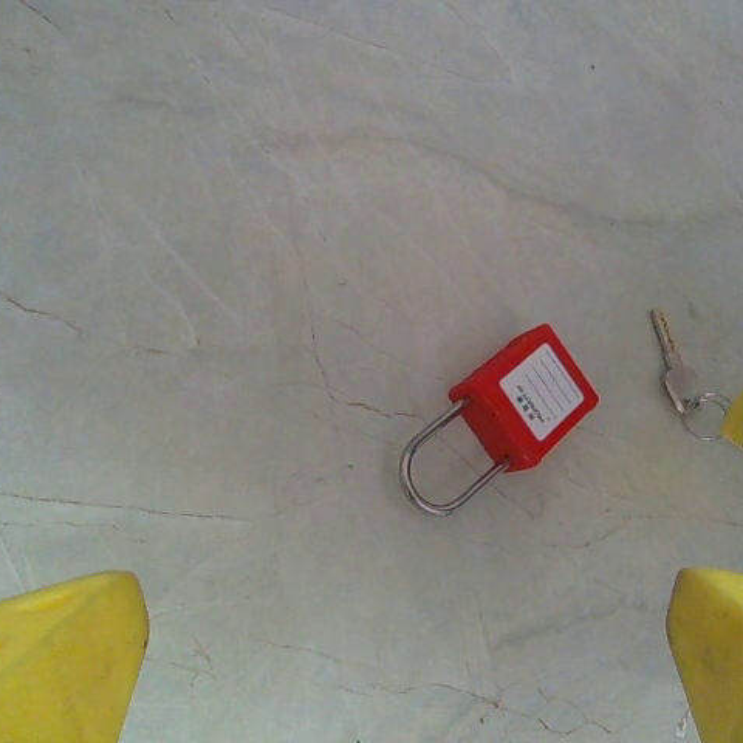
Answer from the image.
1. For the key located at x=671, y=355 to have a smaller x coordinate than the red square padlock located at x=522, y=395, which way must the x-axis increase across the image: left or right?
left
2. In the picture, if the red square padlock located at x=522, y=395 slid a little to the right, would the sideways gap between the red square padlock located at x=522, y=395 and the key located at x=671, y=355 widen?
no
